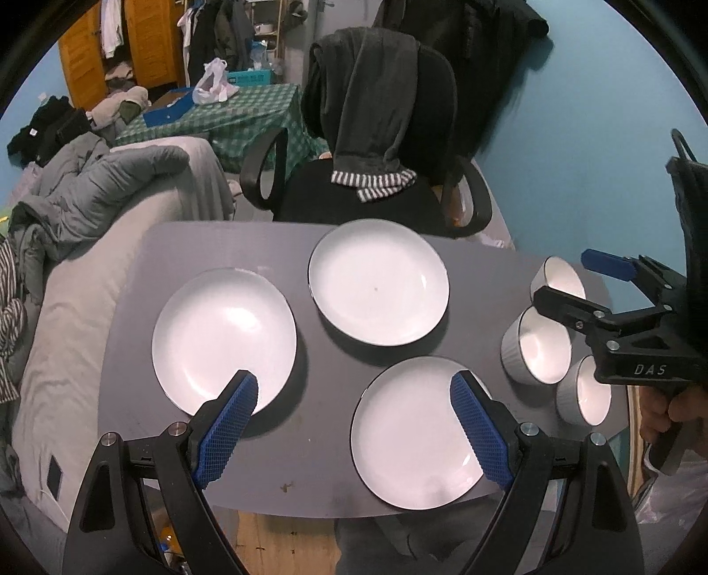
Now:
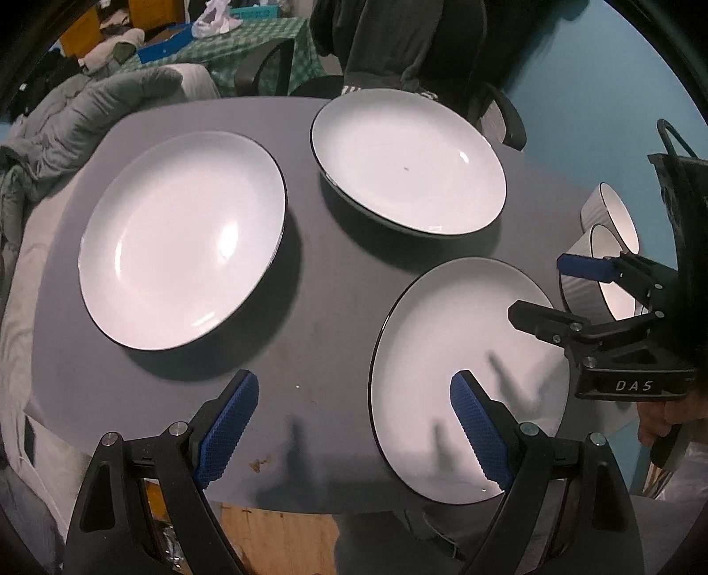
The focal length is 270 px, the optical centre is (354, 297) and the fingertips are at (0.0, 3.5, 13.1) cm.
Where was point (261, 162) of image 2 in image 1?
[275, 297]
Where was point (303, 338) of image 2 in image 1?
[311, 410]
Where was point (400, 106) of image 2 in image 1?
[372, 233]
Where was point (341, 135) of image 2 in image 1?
[329, 268]
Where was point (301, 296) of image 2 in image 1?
[309, 385]
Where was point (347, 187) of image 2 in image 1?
[333, 316]
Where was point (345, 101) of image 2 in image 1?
[333, 236]
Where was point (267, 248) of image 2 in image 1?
[287, 361]
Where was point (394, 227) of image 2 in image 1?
[364, 343]
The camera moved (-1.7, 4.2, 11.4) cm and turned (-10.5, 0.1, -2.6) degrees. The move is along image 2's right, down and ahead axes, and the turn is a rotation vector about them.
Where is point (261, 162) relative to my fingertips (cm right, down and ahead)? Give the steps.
Match in image 1: (275, 297)
Lens distortion: too large to triangulate
Estimated depth ≈ 17.1 cm
Right of the camera ≈ -6.8 cm
Down from the camera ≈ -9.8 cm
From the fingertips = (right, down, depth) - fingertips = (-6.8, -9.8, 17.1) - (0.0, 3.5, 13.1) = (-6.8, -13.3, 4.0) cm
Between the fingers? no
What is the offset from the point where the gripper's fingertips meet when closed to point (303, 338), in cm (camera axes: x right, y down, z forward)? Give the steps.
Match in image 1: (311, 410)
Lens distortion: too large to triangulate
Estimated depth ≈ 17.0 cm
Right of the camera = (x - centre x) · depth / focal length = (303 - 354) · 17.0 / 270 = -3.2 cm
Down from the camera = (y - centre y) · depth / focal length = (338 - 297) · 17.0 / 270 = 2.6 cm
From the fingertips = (right, down, depth) - fingertips = (-3.2, 2.6, 17.0) - (0.0, 3.5, 13.1) = (-3.2, -0.9, 3.9) cm
Between the fingers? no
